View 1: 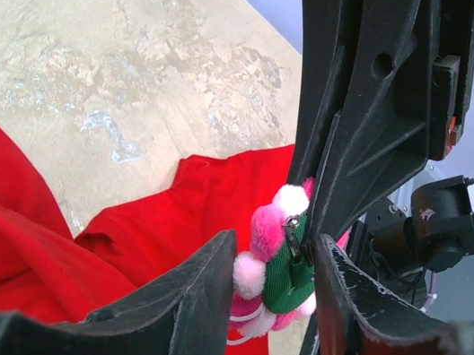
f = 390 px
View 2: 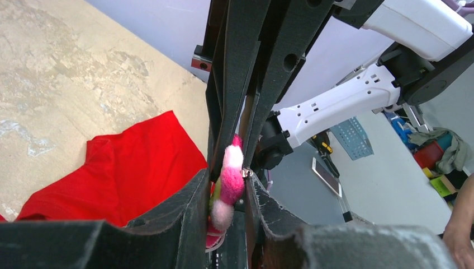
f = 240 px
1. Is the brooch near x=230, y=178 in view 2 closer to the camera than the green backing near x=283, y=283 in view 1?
yes
